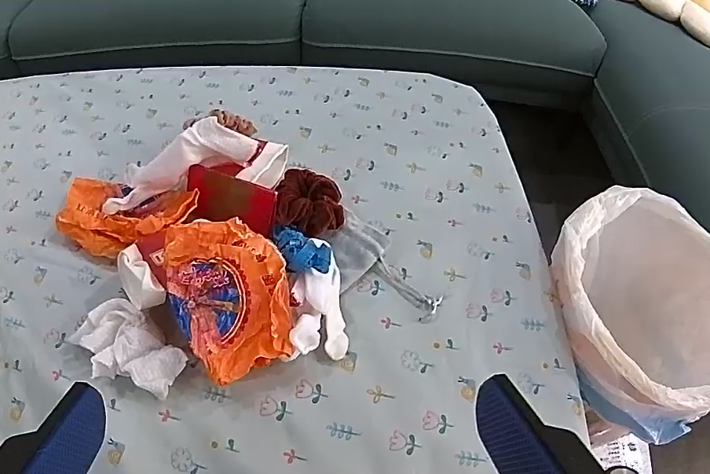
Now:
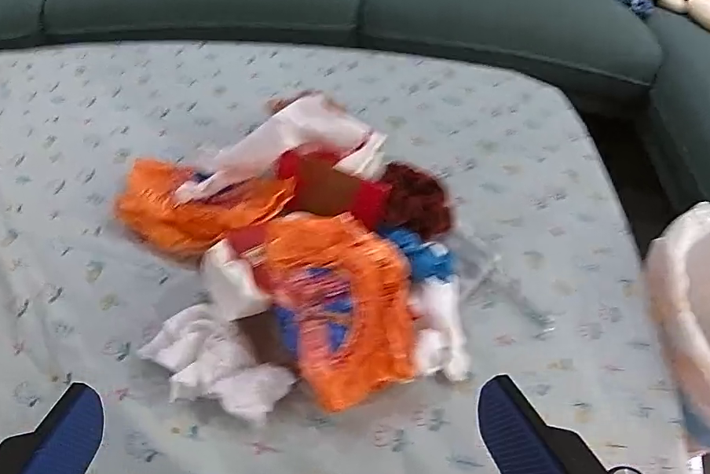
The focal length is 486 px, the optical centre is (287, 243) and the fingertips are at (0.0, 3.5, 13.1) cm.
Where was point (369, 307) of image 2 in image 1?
[253, 296]
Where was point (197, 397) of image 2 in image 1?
[115, 375]
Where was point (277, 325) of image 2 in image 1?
[174, 312]
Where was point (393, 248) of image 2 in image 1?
[268, 244]
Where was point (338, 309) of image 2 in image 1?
[225, 298]
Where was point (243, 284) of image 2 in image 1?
[144, 279]
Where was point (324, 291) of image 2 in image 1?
[210, 283]
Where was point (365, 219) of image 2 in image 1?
[252, 221]
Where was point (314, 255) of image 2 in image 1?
[202, 252]
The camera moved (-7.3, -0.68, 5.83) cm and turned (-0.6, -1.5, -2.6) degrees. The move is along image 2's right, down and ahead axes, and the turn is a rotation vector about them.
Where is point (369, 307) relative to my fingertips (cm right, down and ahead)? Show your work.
In image 1: (253, 296)
Lens distortion: small
Corrected for the turn = (253, 296) rotated by (0.6, 1.5, 2.6) degrees = (264, 289)
Disparity in x = 264 - 369 = -105 px
Pixels from centre = 264 - 287 = -23 px
Depth = (focal length · move right - pixels from centre · move ahead) / disparity = (486 · (-7.3) - (-23) · 5.83) / (-105) = (-3547.8 - (-134.09)) / (-105) = -3413.71 / (-105) = 32.5 cm
Right of the camera = (x - centre x) · depth / focal length = (369 - 287) · 32.5 / 486 = 5.5 cm
Down from the camera = (y - centre y) · depth / focal length = (307 - 243) · 32.5 / 486 = 4.3 cm
From the fingertips = (right, down, depth) - fingertips = (5.5, 4.3, 32.5) - (0.0, 3.5, 13.1) = (5.5, 0.8, 19.4) cm
Between the fingers? no
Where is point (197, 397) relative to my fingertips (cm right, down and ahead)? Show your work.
In image 1: (115, 375)
Lens distortion: too large to triangulate
Estimated depth ≈ 31.2 cm
Right of the camera ≈ -6.1 cm
Down from the camera ≈ 10.4 cm
From the fingertips = (right, down, depth) - fingertips = (-6.1, 10.4, 31.2) - (0.0, 3.5, 13.1) = (-6.1, 6.9, 18.1) cm
Between the fingers? no
